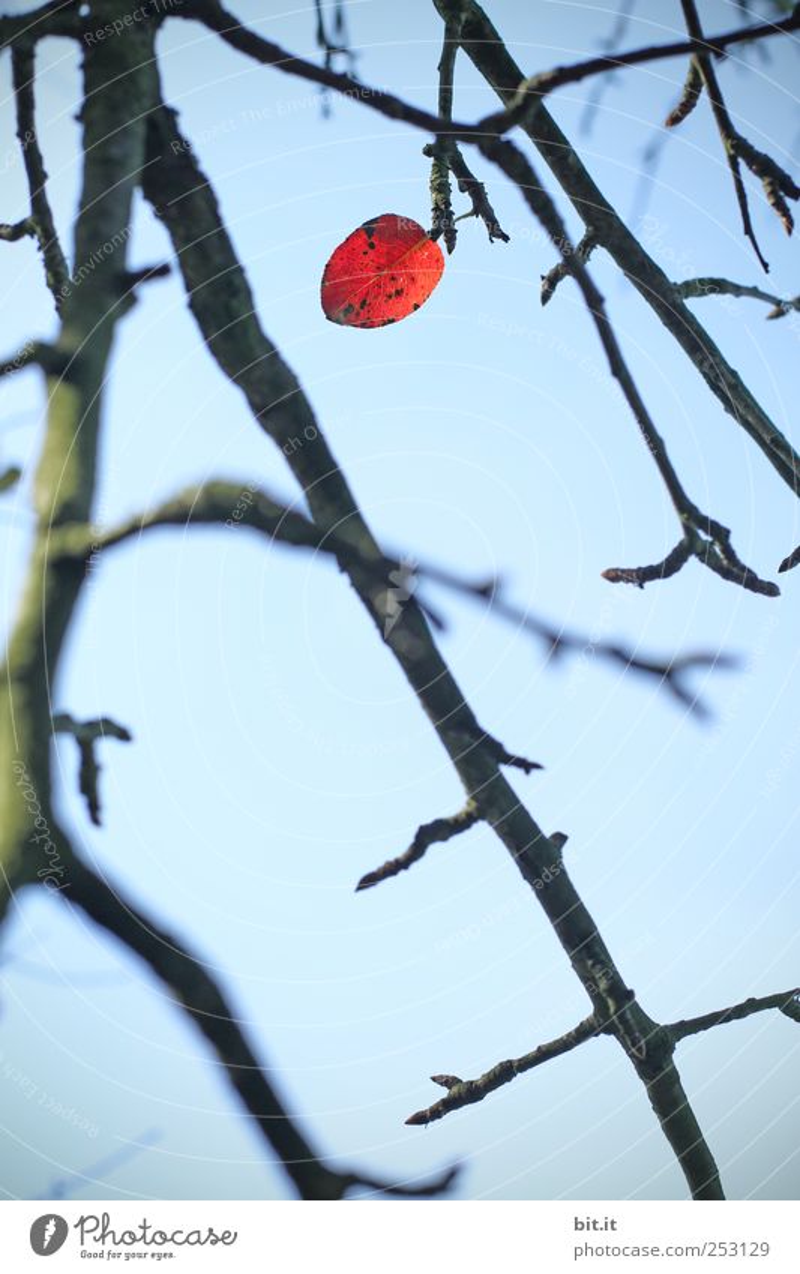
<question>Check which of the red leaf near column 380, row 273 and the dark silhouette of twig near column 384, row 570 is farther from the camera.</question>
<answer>the red leaf</answer>
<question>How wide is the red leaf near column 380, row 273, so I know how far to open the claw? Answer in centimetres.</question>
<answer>about 4.3 cm</answer>
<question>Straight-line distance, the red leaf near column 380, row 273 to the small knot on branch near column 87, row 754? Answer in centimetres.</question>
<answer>about 24.9 cm</answer>
